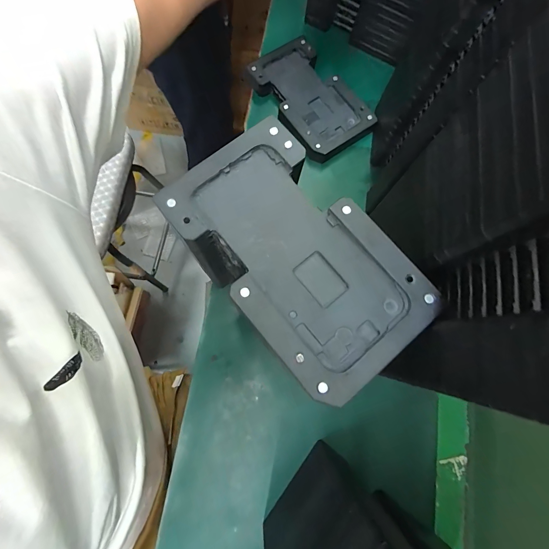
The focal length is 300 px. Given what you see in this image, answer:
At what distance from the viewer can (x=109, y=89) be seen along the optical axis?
0.22 m

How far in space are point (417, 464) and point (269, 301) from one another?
315 mm

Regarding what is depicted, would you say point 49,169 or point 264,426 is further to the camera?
point 264,426

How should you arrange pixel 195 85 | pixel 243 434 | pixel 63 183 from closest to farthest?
pixel 63 183
pixel 243 434
pixel 195 85

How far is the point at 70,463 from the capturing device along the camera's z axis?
0.704 ft

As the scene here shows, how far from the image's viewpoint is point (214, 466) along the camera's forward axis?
1.159 feet

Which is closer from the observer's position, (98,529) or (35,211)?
(35,211)

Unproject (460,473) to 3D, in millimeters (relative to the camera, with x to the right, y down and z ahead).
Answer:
(222, 237, 369)

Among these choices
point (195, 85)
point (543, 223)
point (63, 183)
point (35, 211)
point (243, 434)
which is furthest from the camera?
point (195, 85)

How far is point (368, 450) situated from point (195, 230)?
1.088 ft

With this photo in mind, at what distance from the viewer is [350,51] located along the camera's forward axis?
1.706 feet

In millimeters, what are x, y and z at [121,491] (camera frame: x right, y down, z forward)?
(-156, 221, 309)

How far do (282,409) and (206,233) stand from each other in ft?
0.85

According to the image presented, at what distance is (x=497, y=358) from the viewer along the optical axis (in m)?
0.14

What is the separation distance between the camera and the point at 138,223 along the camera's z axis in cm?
119.1

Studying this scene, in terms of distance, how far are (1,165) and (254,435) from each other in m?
0.35

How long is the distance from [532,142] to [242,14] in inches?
36.68

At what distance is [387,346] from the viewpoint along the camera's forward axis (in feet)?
0.65

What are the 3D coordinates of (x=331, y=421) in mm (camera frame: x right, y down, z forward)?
(68, 176, 365)

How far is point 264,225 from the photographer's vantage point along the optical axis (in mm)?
216

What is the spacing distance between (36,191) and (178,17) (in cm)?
19.8

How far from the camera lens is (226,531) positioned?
1.125 ft

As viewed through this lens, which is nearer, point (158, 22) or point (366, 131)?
point (158, 22)
